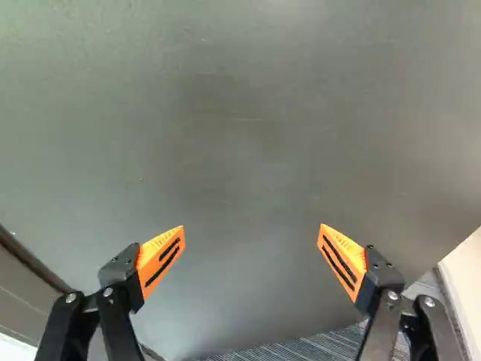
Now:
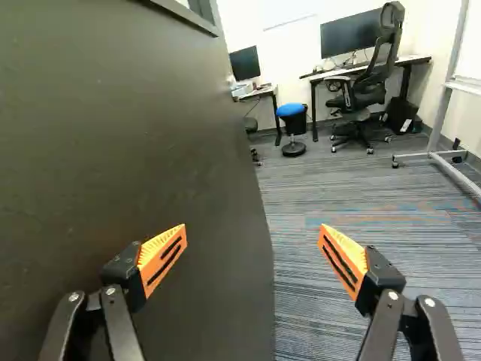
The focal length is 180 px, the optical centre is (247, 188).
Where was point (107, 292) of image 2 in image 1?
on the gripper
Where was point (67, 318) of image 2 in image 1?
on the gripper
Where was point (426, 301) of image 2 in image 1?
on the gripper
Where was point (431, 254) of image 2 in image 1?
hidden
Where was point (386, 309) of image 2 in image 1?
on the gripper
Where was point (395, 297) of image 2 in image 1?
on the gripper
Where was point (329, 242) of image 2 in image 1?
on the gripper
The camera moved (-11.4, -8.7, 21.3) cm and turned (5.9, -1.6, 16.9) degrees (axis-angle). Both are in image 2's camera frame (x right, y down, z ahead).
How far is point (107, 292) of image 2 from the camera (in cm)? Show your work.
Same point in image 1: it moves with the camera, so can't triangulate
Depth ~ 10.1 cm
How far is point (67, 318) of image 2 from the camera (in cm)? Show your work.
Same point in image 1: it moves with the camera, so can't triangulate
Depth ~ 8.8 cm
